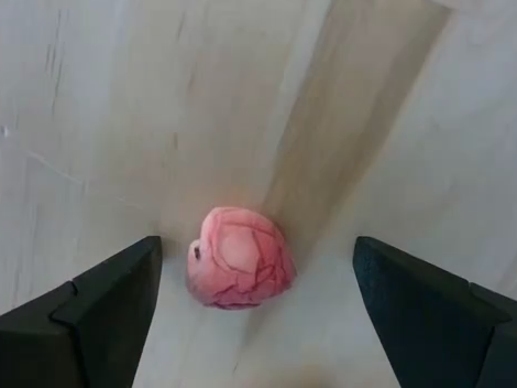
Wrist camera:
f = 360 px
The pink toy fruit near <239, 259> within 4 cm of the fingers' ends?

yes

